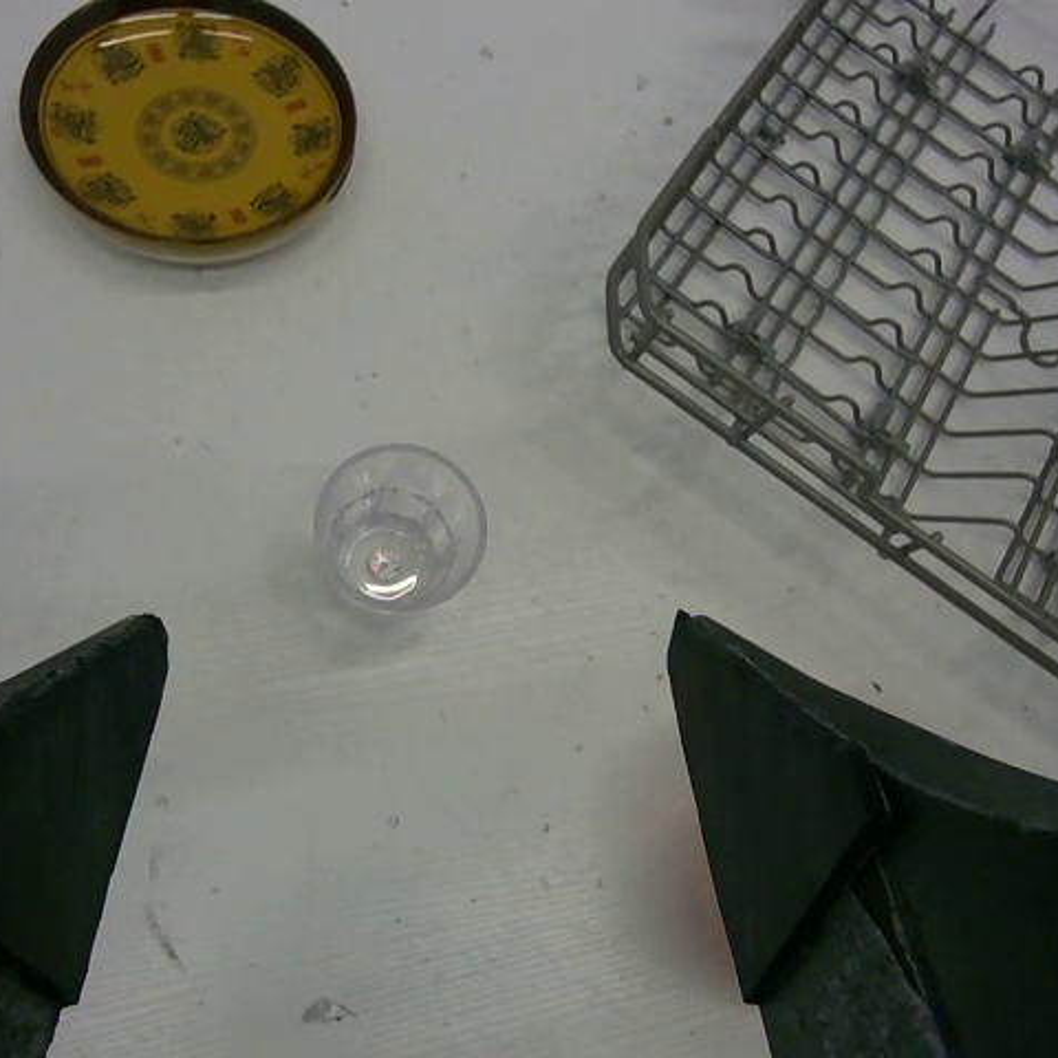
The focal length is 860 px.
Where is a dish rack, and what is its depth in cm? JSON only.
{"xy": [880, 281], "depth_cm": 46.6}
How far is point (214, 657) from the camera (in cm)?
35.7
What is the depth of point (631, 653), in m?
0.388
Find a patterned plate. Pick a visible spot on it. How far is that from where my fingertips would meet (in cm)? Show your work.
Where the fingertips would meet: pixel (409, 678), depth ≈ 14.8 cm
Patterned plate: pixel (195, 122), depth ≈ 40.9 cm
Ahead = object depth − fingertip depth = 40.9 − 14.8 = 26.1 cm
Right of the fingertips ≈ -11.7 cm
Down from the fingertips ≈ -22.3 cm
Straight-line distance = √(ahead² + right² + down²) = √(26.1² + (-11.7)² + (-22.3)²) = 36.3 cm
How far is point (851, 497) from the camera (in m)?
0.381
